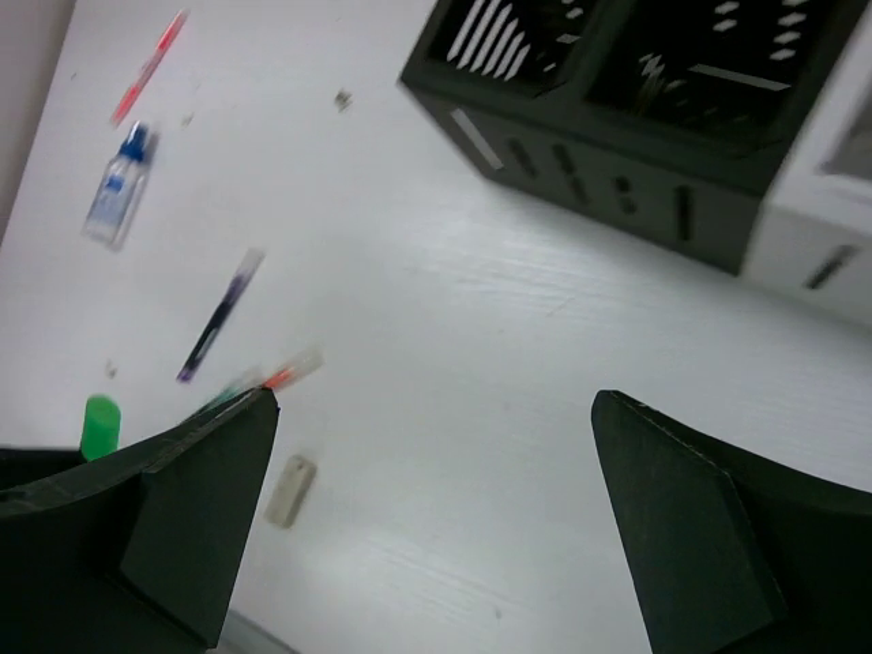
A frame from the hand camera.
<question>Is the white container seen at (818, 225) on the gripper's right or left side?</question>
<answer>Right</answer>
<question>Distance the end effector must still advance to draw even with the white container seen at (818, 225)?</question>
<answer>7.8 centimeters</answer>
